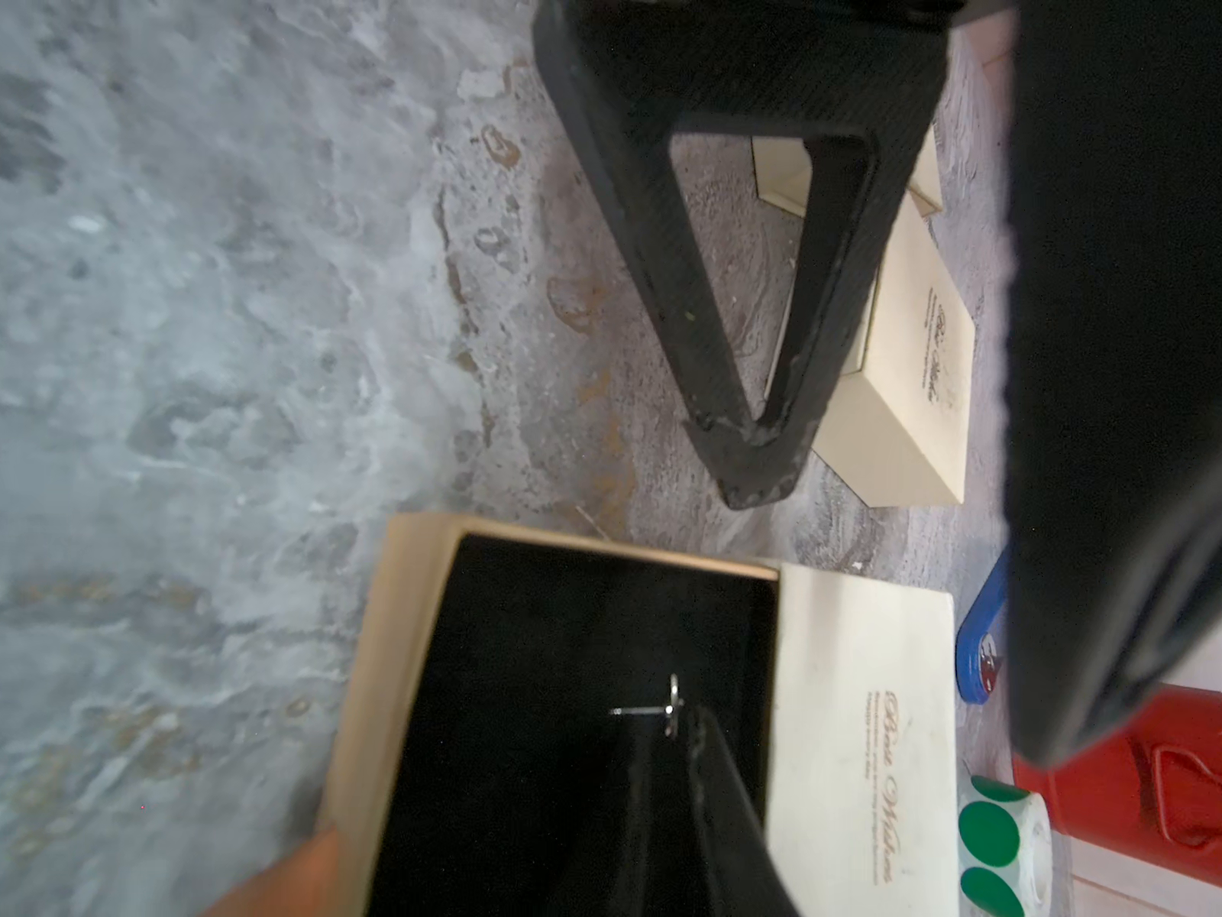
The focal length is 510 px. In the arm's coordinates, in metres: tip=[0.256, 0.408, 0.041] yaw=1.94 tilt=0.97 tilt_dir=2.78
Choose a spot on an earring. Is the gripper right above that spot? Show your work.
Earring: pixel (670, 708)
Going straight down, the gripper lands at: (671, 742)
Error right in the picture ≈ 0.000 m
Error up in the picture ≈ 0.005 m
Picture right, in the arm's axes = (cos(yaw), sin(yaw)) = (cos(1.94), sin(1.94)) = (-0.361, 0.933)
Picture up, in the arm's axes = (-sin(yaw), cos(yaw)) = (-0.933, -0.361)
Move = error right × picture right + error up × picture up = 0.000 × (-0.361, 0.933) + 0.005 × (-0.933, -0.361) = (-0.005, -0.002) m
Goal = tip + move = (0.256, 0.408) + (-0.005, -0.002) = (0.251, 0.406) m
Distance to move = √((-0.005)² + (-0.002)²) = 0.005 m
Lined up (within 0.02 m)? 0.005 < 0.02, so yes
